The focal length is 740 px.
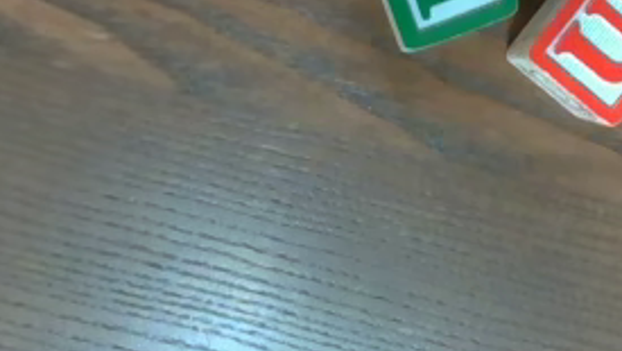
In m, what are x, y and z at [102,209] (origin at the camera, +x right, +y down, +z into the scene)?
(-0.059, 0.010, 0.222)

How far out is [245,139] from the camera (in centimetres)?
21.5

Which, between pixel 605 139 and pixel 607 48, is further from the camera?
pixel 605 139

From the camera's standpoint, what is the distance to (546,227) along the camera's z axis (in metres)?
0.21

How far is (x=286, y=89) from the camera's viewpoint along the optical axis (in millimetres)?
212

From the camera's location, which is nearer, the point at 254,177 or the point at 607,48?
the point at 607,48

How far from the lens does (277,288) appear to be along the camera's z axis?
221 mm

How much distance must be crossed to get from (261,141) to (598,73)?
0.312 ft

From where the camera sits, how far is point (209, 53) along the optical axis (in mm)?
212

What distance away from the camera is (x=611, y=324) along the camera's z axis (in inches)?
8.45

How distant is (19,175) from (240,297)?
7.2cm

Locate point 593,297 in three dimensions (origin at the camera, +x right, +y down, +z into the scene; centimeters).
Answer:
(8.6, 3.7, 21.4)

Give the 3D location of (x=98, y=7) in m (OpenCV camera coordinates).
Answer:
(-0.058, -0.047, 0.213)

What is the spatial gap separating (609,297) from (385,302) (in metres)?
0.07

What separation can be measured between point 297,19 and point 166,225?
0.07 meters

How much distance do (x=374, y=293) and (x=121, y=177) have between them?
0.08 m

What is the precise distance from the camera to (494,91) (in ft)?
0.68

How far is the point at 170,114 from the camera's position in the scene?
215 millimetres

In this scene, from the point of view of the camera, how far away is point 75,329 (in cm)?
22.8

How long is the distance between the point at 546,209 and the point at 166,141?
0.11 meters
